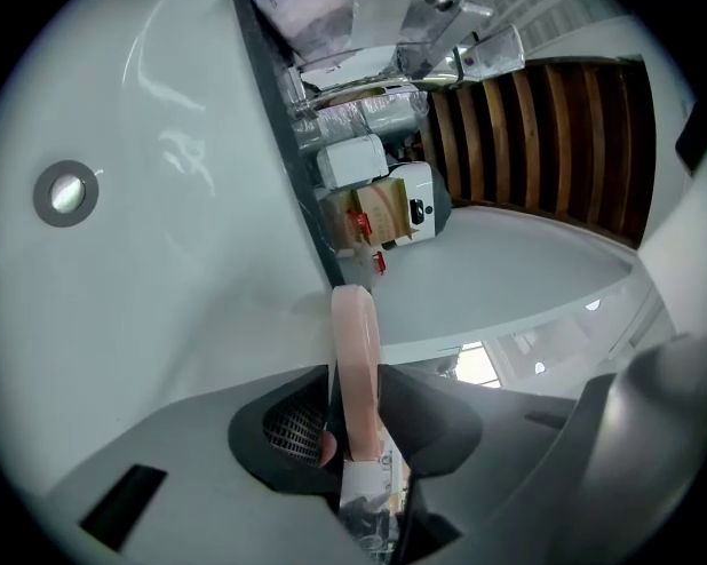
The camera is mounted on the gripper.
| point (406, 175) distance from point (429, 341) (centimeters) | 96.2 |
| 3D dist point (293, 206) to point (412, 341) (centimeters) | 71.3 |
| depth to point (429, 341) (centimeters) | 67.8 |
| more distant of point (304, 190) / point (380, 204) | point (380, 204) |
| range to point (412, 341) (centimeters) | 68.7 |
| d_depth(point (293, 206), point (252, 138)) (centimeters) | 3.8 |
